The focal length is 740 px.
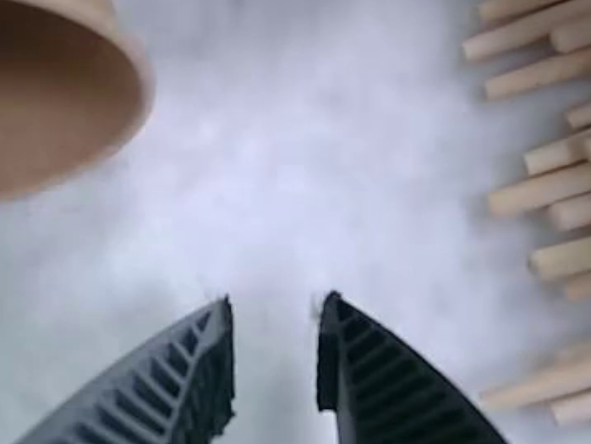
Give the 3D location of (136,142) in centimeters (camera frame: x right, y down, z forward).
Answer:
(-3.2, -1.6, 15.0)

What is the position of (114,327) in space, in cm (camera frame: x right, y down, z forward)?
(-3.6, 2.1, 14.7)

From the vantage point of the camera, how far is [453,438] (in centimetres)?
9.5

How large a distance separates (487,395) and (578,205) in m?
0.037

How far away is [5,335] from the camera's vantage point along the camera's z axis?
5.88 inches

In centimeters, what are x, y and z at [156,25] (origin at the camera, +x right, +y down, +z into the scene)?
(-2.9, -4.1, 15.3)

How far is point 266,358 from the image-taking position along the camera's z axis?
139 millimetres

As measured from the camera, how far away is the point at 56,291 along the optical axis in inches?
5.87

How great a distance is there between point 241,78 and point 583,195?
6.9cm

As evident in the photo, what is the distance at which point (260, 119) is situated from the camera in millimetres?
148

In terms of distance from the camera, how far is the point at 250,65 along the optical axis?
150 mm

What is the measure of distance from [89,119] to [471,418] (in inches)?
3.49

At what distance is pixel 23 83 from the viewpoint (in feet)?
0.487

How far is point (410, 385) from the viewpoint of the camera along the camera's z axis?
10.6 centimetres

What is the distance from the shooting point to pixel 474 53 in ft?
0.463

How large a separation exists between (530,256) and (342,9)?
6.0 cm

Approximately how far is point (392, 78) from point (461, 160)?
21mm

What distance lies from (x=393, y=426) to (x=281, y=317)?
0.156 ft
